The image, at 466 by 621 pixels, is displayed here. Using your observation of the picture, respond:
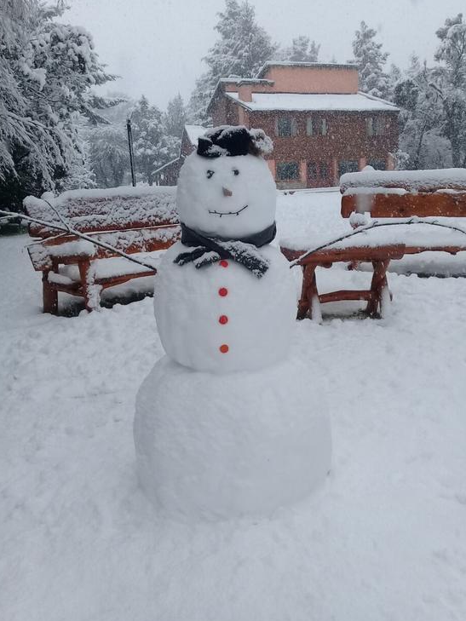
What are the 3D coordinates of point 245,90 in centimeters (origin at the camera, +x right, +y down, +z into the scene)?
(70, -1200, 2487)

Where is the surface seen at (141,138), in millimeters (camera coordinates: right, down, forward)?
(-7878, -14880, 39478)

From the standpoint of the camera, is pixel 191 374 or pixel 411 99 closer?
pixel 191 374

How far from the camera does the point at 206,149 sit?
2.00 metres

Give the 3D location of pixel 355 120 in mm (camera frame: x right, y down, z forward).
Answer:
(7197, -11149, 26727)

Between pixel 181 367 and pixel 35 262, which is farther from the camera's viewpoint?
pixel 35 262

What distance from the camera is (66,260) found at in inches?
195

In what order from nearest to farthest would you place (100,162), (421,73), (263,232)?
1. (263,232)
2. (421,73)
3. (100,162)

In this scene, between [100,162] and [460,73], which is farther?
[100,162]

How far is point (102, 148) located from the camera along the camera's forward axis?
127ft

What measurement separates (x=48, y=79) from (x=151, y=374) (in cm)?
1385

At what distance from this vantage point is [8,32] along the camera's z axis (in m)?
6.42

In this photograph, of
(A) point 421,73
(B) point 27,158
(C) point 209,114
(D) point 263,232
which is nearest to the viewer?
(D) point 263,232

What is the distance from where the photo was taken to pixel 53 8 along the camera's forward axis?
15.6 metres

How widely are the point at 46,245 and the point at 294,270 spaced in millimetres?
3208

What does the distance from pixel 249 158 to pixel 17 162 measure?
12.6 metres

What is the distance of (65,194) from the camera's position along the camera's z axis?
17.1ft

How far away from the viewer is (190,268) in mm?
1995

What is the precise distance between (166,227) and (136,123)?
3873 centimetres

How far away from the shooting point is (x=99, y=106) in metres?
18.4

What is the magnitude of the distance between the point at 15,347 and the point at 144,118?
4017cm

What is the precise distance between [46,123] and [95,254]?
979 cm

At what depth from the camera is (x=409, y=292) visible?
5169 mm
